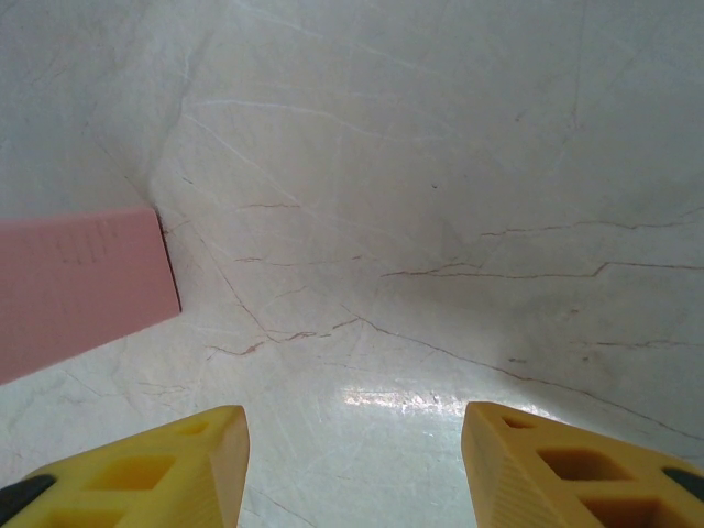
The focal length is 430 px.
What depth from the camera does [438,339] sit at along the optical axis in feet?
0.36

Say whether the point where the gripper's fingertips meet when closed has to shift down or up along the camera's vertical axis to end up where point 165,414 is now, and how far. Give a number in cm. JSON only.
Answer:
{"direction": "down", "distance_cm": 2.8}

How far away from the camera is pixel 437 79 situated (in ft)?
0.32

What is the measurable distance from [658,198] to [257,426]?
0.443 ft

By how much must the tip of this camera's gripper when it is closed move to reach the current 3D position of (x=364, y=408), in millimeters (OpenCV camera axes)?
(4, 7, 34)

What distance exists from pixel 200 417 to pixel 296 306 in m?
0.05

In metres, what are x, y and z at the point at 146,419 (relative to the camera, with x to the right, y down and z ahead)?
(-0.089, 0.068, 0.190)

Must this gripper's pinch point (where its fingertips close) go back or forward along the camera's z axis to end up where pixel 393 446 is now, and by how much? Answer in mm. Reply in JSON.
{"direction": "forward", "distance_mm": 31}

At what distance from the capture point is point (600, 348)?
0.09m

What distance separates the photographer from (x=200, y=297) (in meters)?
0.15

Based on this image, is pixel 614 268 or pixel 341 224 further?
pixel 341 224

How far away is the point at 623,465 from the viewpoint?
6.4 centimetres

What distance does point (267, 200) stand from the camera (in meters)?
0.13

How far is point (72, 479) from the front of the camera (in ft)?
0.21

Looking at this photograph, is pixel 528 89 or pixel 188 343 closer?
pixel 528 89

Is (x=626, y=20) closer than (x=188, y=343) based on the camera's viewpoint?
Yes

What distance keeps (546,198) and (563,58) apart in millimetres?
27

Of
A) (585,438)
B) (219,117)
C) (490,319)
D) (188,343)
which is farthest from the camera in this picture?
(188,343)

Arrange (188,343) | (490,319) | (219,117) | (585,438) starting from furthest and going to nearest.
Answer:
(188,343) > (219,117) > (490,319) > (585,438)

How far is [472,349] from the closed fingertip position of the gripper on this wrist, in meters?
0.04

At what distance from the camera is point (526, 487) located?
0.201 ft

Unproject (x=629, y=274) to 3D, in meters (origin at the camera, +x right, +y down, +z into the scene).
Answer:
(0.057, 0.002, 0.086)

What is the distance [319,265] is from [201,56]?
0.07m

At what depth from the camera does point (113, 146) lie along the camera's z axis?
0.16 metres

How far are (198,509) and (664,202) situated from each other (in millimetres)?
98

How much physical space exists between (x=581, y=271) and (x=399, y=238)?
0.04 metres

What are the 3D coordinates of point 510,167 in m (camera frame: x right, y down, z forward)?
(0.036, -0.021, 0.093)
